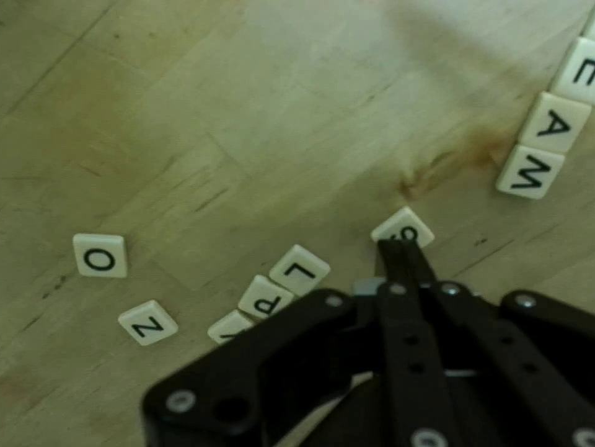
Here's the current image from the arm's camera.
Question: Is the part-hidden tile near 406,228 set back farther from the camera than point 387,23?
Answer: yes

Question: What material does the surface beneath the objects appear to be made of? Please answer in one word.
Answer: Wood

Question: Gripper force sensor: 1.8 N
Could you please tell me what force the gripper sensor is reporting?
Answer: 1.8 N

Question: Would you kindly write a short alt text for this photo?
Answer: A black robotic gripper reaches over scattered letter tiles.

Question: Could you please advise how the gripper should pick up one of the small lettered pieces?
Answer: Pinch it gently by opposite edges.

